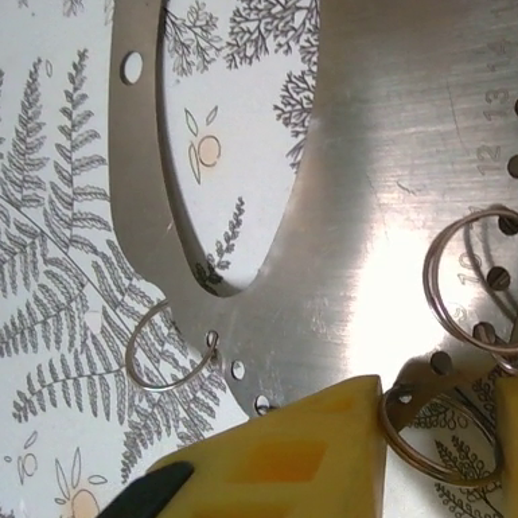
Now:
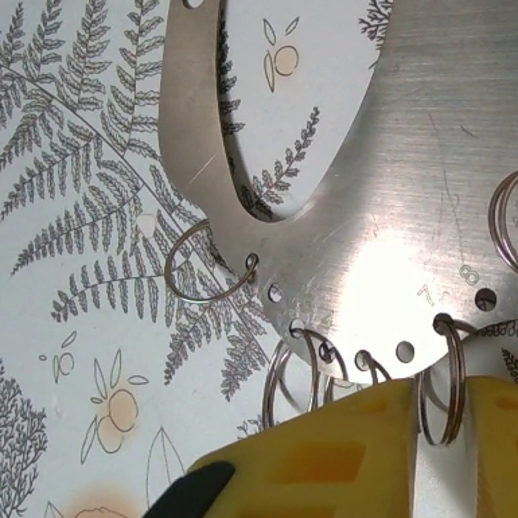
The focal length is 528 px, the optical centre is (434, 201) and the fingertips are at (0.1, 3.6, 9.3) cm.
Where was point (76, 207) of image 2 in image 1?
[27, 306]
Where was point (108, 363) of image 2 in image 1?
[68, 463]
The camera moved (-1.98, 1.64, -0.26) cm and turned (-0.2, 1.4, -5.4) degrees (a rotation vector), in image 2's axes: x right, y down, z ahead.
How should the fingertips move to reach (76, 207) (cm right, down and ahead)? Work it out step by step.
Same point in image 1: (27, 306)
Lens distortion: small
Without the rotation = (27, 306) rotated by (0.2, -1.4, 5.4) degrees = (-2, 266)
Parallax in x = -2 - 76 = -78 px
Pixels from centre = -2 - 434 = -436 px
Depth = (focal length * move right - pixels from centre * move ahead) / parallax = (528 * (-1.98) - (-436) * (-0.26)) / (-78) = (-1045.44 - 113.36) / (-78) = -1158.8 / (-78) = 14.9 cm
Right of the camera ≈ -10.3 cm
Down from the camera ≈ 0.2 cm
Offset = (right, down, depth) - fingertips = (-10.3, 0.2, 14.9) - (0.1, 3.6, 9.3) = (-10.4, -3.4, 5.6) cm
Between the fingers? no
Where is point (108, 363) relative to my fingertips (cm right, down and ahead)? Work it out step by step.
Same point in image 1: (68, 463)
Lens distortion: small
Without the rotation = (68, 463) rotated by (0.2, -1.4, 5.4) degrees = (26, 429)
Parallax in x = 26 - 108 = -82 px
Pixels from centre = 26 - 434 = -408 px
Depth = (focal length * move right - pixels from centre * move ahead) / parallax = (528 * (-1.98) - (-408) * (-0.26)) / (-82) = (-1045.44 - 106.08) / (-82) = -1151.52 / (-82) = 14.0 cm
Right of the camera = (x - centre x) * depth / focal length = (108 - 434) * 14.0 / 528 = -8.6 cm
Down from the camera = (y - centre y) * depth / focal length = (363 - 201) * 14.0 / 528 = 4.3 cm
Offset = (right, down, depth) - fingertips = (-8.6, 4.3, 14.0) - (0.1, 3.6, 9.3) = (-8.7, 0.7, 4.7) cm
Between the fingers? no
